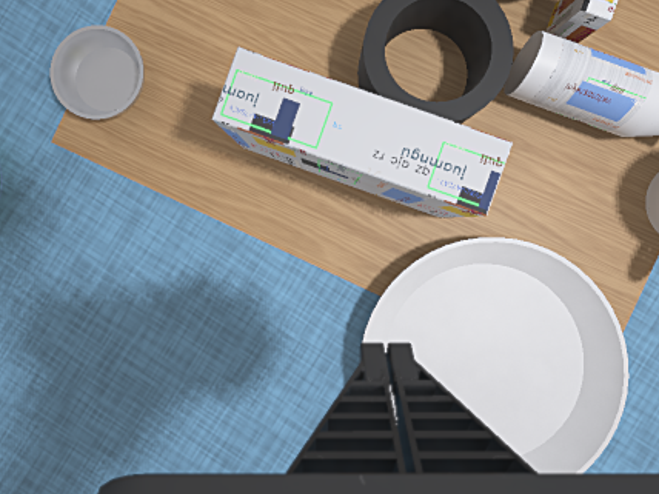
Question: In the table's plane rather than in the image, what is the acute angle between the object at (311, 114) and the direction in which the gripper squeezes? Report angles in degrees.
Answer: 20°

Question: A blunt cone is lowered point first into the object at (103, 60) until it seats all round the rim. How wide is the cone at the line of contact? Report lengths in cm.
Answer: 6.9 cm

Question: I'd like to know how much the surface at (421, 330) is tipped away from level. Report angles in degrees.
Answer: 0°

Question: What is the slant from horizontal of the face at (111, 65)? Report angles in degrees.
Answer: 0°

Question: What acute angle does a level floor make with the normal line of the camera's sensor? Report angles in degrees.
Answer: 86°

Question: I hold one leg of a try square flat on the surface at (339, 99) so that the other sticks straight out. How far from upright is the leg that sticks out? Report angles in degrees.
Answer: 0°

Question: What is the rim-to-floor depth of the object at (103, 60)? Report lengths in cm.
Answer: 1.6 cm

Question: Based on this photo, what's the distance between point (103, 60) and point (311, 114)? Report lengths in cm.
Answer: 20.9 cm

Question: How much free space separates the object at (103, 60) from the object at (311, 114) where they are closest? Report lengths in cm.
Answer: 8.8 cm

